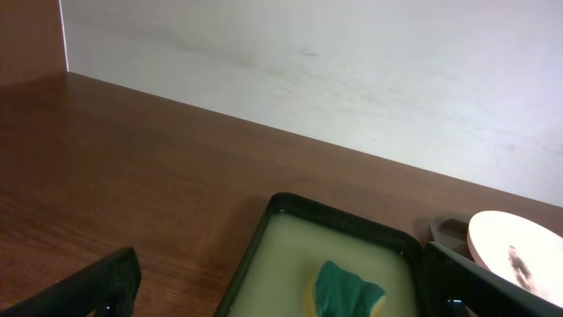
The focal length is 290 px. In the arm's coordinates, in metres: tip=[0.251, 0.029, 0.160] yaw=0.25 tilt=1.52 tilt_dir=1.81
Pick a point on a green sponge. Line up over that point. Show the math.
Green sponge: pixel (345, 296)
Spot straight below the gripper: below the image
Error right in the image ≈ 0.092 m
Error up in the image ≈ 0.098 m
Image right, in the arm's axes = (cos(yaw), sin(yaw)) = (cos(0.25), sin(0.25)) = (0.969, 0.247)
Image up, in the arm's axes = (-sin(yaw), cos(yaw)) = (-0.247, 0.969)
Move = error right × image right + error up × image up = 0.092 × (0.969, 0.247) + 0.098 × (-0.247, 0.969) = (0.065, 0.118) m
New position = tip + move = (0.251, 0.029) + (0.065, 0.118) = (0.316, 0.147) m
Distance to move = √(0.065² + 0.118²) = 0.135 m
Lined up already (within 0.02 m)? 0.135 ≥ 0.02, so no
